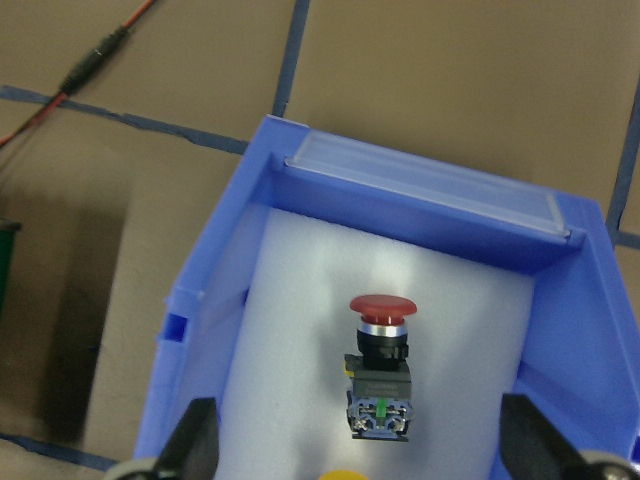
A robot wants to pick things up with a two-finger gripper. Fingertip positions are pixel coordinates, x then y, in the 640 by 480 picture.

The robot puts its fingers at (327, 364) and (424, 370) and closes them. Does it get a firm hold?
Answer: Yes

